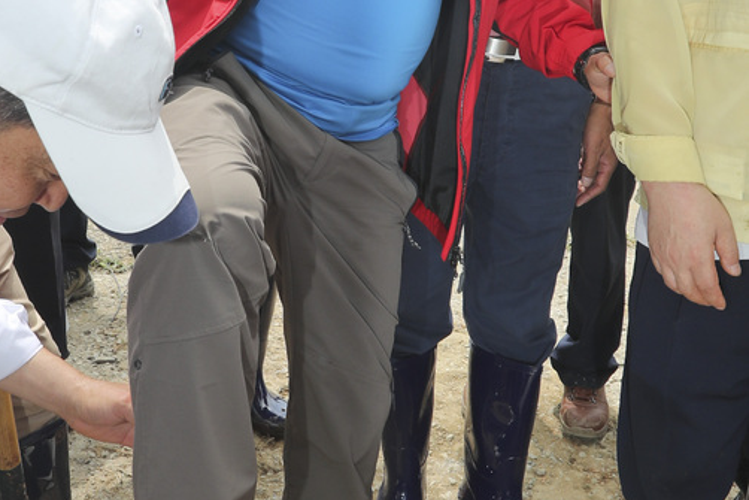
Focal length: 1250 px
The camera is separated from the white baseball cap at (69, 52) by 88 cm.
